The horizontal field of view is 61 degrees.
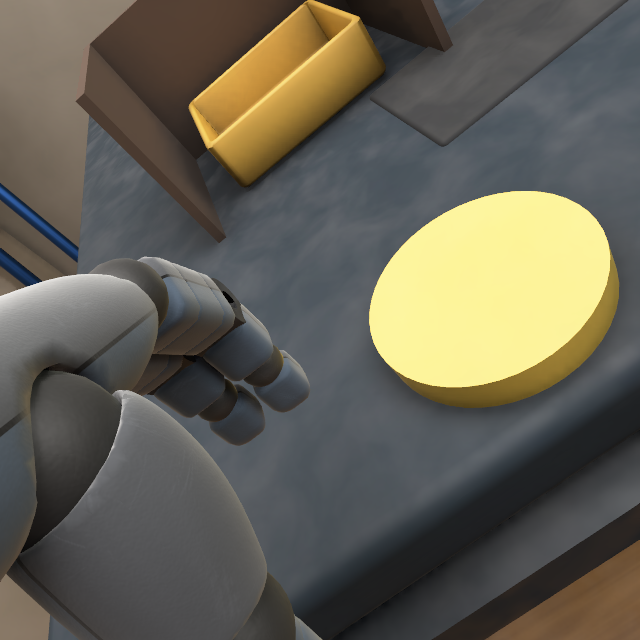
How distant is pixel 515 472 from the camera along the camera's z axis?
217 millimetres

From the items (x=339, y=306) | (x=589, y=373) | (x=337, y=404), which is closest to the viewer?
(x=589, y=373)

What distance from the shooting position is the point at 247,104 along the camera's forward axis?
0.564 metres

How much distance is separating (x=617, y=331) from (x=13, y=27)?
2046mm

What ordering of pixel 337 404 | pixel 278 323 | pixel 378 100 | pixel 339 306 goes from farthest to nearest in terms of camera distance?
pixel 378 100, pixel 278 323, pixel 339 306, pixel 337 404

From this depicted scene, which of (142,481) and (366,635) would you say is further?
(366,635)

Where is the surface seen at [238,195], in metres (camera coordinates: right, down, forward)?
(-0.073, -0.111, 0.484)

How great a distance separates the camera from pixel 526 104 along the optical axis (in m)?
0.330

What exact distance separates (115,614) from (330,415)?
0.209m

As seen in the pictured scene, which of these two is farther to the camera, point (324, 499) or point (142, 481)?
point (324, 499)

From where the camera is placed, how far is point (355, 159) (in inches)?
15.99

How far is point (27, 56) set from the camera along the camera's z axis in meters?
1.748

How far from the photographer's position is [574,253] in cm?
22.6

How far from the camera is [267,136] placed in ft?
1.489

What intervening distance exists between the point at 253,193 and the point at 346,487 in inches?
11.80

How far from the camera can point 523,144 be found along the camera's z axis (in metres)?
0.311

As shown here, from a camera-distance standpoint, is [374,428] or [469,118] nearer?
[374,428]

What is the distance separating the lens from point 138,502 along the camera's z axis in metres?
0.067

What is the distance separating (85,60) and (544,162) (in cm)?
38.0

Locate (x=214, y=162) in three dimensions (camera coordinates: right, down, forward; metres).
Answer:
(-0.109, -0.163, 0.563)

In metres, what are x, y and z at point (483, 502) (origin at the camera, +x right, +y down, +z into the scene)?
(0.067, 0.075, 0.222)

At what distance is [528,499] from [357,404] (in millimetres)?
86
